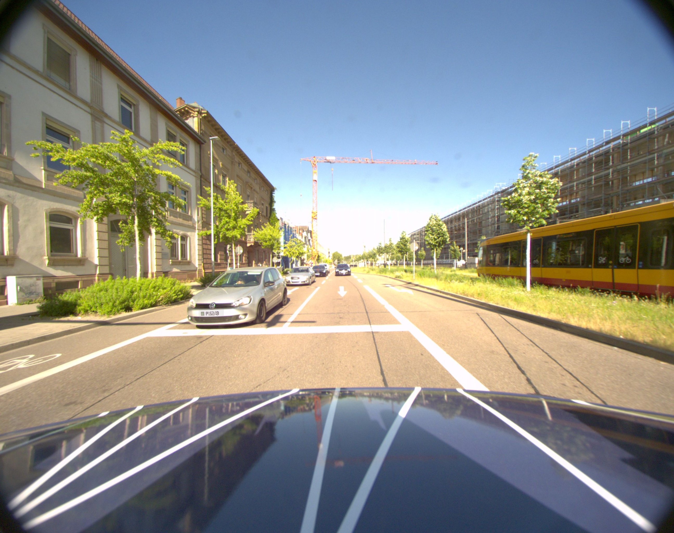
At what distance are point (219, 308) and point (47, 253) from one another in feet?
34.4

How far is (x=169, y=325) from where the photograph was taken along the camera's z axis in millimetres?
6869

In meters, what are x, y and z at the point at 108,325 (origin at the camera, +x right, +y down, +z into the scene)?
(-6.43, 1.57, 6.63)

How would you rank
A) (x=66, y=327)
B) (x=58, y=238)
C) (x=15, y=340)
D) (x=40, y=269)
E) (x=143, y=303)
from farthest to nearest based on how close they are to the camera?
(x=58, y=238)
(x=40, y=269)
(x=143, y=303)
(x=66, y=327)
(x=15, y=340)

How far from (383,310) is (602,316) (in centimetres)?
525

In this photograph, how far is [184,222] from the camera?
60.1 feet

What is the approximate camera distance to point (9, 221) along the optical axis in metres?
8.70

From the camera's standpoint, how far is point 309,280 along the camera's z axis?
1679 centimetres

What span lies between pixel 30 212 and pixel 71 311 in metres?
5.62

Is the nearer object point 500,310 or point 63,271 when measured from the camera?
point 500,310

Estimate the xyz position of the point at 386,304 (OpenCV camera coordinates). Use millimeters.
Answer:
(1786, 1312, 8827)

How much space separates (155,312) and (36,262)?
6.07 meters

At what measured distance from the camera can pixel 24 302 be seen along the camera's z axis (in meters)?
8.79

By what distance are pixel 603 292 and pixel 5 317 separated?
20.8m

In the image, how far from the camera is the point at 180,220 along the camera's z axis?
17851 mm

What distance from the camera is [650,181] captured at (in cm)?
3188

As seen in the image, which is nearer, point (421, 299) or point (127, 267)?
point (421, 299)

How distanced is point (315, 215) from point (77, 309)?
49.2m

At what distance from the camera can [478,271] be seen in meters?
18.5

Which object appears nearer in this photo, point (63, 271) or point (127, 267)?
point (63, 271)

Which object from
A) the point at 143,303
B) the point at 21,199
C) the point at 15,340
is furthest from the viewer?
the point at 21,199

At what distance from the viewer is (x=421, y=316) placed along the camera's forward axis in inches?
268

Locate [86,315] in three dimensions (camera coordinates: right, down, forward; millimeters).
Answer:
(-7701, 1403, 7241)
